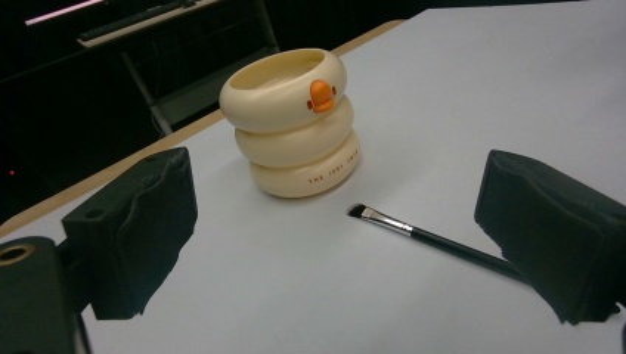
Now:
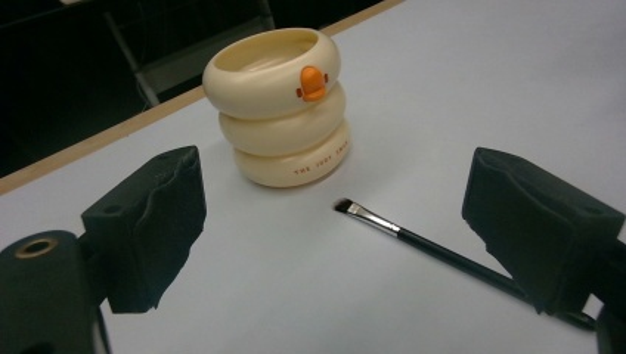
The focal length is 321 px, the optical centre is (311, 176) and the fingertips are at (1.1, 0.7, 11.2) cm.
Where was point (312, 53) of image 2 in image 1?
[320, 68]
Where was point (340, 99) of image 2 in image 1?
[348, 111]
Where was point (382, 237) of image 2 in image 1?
[396, 238]
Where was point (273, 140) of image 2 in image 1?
[287, 152]
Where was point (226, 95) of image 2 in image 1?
[242, 111]
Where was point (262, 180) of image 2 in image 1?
[277, 192]
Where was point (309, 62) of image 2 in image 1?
[317, 76]
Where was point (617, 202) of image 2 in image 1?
out of view
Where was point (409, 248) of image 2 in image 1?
[425, 246]
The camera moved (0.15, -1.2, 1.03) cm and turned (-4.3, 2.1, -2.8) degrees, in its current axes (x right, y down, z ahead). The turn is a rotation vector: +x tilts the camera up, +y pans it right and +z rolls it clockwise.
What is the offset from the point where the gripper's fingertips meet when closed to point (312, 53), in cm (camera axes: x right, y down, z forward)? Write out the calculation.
In image 1: (320, 68)
Lens distortion: small
Corrected for the turn = (320, 68) rotated by (4.3, -2.1, 2.8) degrees = (314, 41)
Shift in y = 41 - 53 = -12 px
Pixels from centre = 41 - 176 = -135 px
Depth = (focal length * move down - pixels from centre * move ahead) / shift = (321 * (-1.2) - (-135) * 1.03) / (-12) = (-385.2 - (-139.05)) / (-12) = -246.15 / (-12) = 20.5 cm
Right of the camera = (x - centre x) * depth / focal length = (312 - 311) * 20.5 / 321 = 0.1 cm
Down from the camera = (y - centre y) * depth / focal length = (53 - 176) * 20.5 / 321 = -7.9 cm
Offset = (right, down, depth) - fingertips = (0.1, -7.9, 20.5) - (1.1, 0.7, 11.2) = (-1.0, -8.6, 9.3) cm
Would closing now pinch that exact spot? no
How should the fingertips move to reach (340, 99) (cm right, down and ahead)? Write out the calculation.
In image 1: (348, 111)
Lens distortion: small
Corrected for the turn = (348, 111) rotated by (4.3, -2.1, 2.8) degrees = (340, 87)
Shift in y = 87 - 99 = -12 px
Pixels from centre = 87 - 176 = -89 px
Depth = (focal length * move down - pixels from centre * move ahead) / shift = (321 * (-1.2) - (-89) * 1.03) / (-12) = (-385.2 - (-91.67)) / (-12) = -293.53 / (-12) = 24.5 cm
Right of the camera = (x - centre x) * depth / focal length = (340 - 311) * 24.5 / 321 = 2.2 cm
Down from the camera = (y - centre y) * depth / focal length = (99 - 176) * 24.5 / 321 = -5.9 cm
Offset = (right, down, depth) - fingertips = (2.2, -5.9, 24.5) - (1.1, 0.7, 11.2) = (1.1, -6.6, 13.3) cm
Would closing now pinch that exact spot? no
